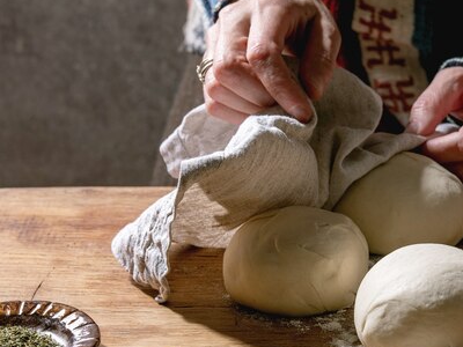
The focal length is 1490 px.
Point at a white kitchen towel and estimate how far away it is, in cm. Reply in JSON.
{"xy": [255, 172], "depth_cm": 114.5}
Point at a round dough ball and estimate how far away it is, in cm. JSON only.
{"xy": [295, 261], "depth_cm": 113.0}
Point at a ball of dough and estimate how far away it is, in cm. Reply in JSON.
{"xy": [426, 304], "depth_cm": 105.3}
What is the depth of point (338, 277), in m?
1.136
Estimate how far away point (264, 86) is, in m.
1.206
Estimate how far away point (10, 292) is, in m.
1.176
